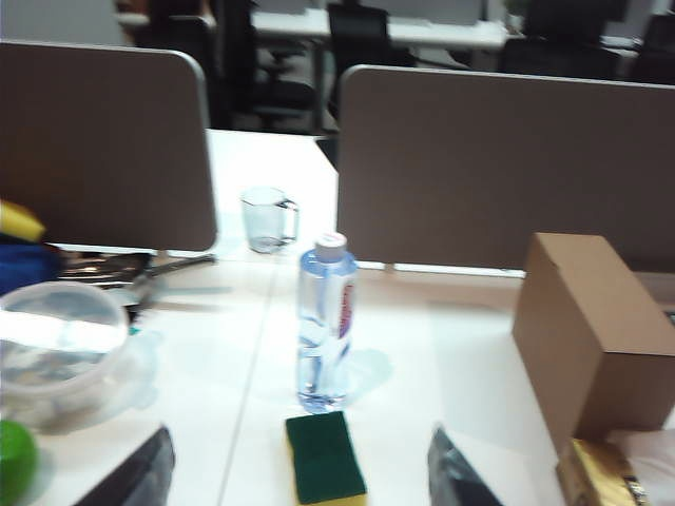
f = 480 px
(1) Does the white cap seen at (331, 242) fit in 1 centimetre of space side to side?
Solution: Nope
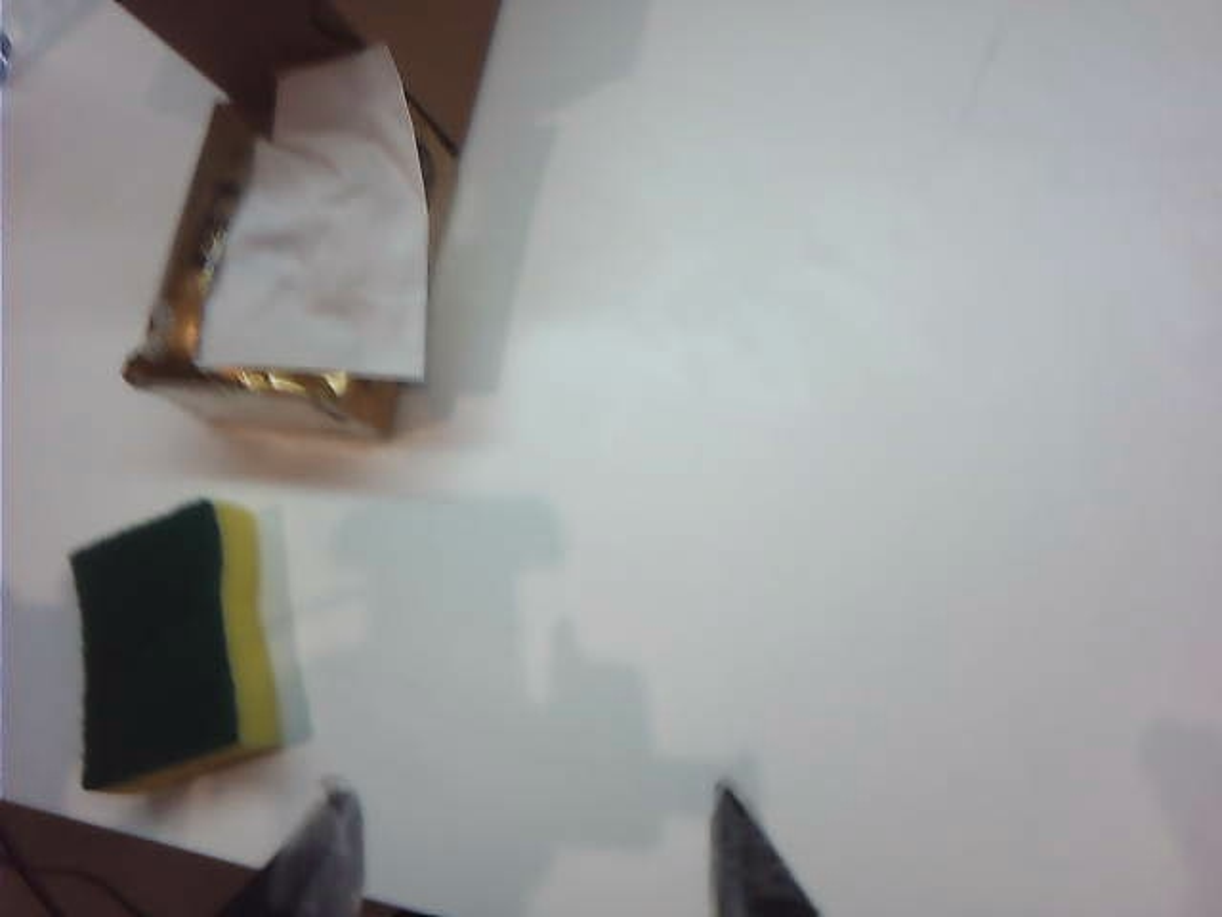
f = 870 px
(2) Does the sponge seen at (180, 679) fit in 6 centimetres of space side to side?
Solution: Nope
